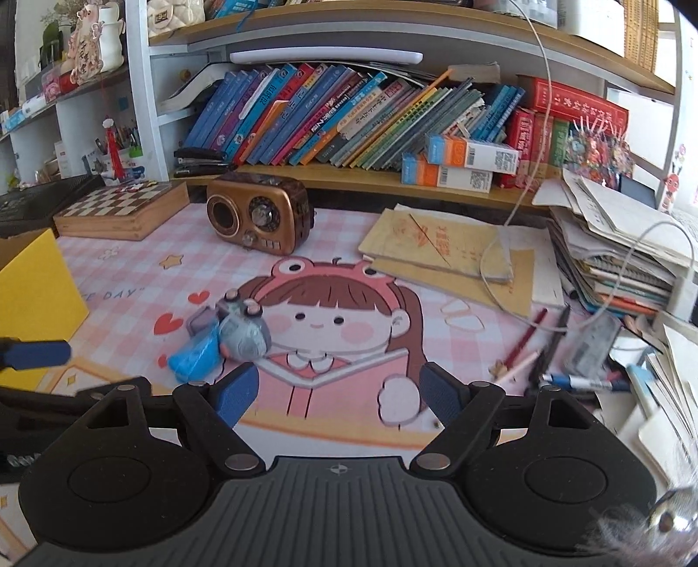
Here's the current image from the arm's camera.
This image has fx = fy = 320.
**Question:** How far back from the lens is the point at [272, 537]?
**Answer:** 38 mm.

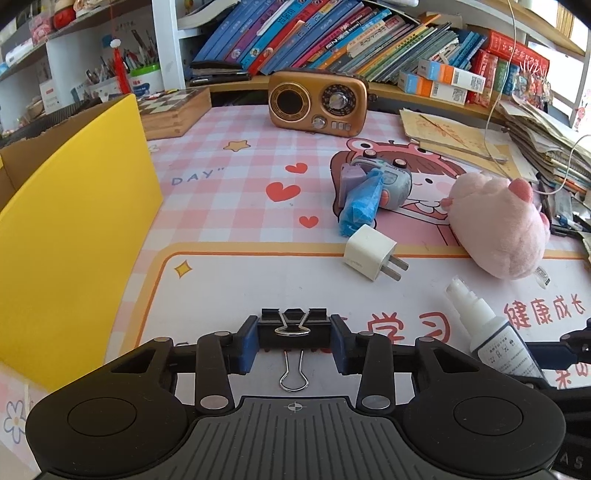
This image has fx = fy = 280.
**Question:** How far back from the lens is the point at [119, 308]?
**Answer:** 176 mm.

